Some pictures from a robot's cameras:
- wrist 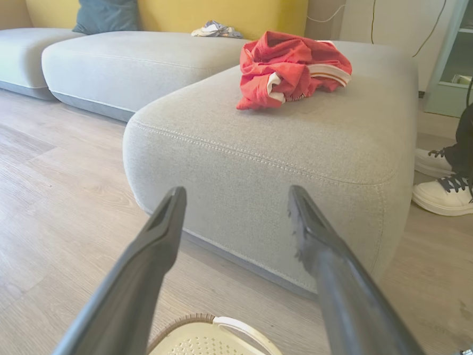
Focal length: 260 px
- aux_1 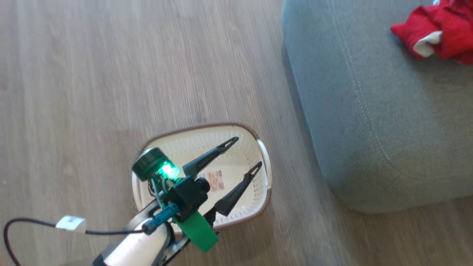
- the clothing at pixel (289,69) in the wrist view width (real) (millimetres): 118
